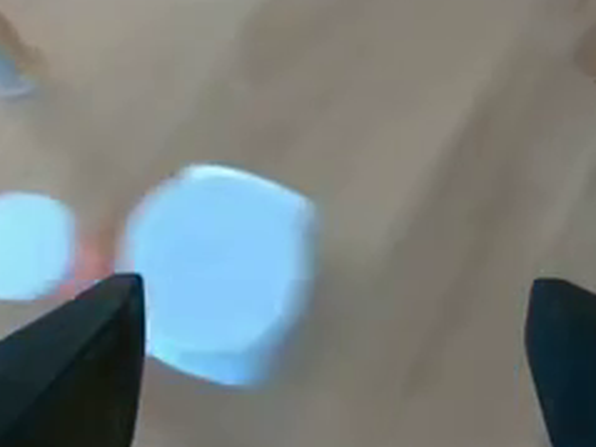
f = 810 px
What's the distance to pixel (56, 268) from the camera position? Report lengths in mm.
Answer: roughly 195 mm
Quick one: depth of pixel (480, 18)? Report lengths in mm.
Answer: roughly 414 mm
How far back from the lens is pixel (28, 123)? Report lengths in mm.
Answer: roughly 261 mm
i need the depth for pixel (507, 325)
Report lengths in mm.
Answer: roughly 397 mm
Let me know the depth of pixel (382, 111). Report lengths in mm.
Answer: roughly 405 mm
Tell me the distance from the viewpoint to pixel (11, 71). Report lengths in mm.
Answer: roughly 246 mm
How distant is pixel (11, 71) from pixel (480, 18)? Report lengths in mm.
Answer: roughly 255 mm
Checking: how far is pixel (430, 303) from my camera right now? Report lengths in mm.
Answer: roughly 399 mm
